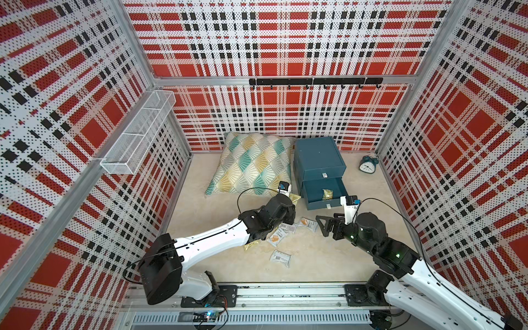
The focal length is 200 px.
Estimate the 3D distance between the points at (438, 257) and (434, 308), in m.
0.383
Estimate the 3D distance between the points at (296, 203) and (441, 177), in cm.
59.9
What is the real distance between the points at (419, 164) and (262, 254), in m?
0.824
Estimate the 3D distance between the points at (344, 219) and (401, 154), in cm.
66.7
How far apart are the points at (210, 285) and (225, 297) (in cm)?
15.9
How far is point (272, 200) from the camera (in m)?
0.591
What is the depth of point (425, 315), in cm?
53.7
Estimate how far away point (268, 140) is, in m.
1.068
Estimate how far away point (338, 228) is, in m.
0.636
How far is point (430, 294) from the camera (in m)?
0.478
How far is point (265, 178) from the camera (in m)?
0.945
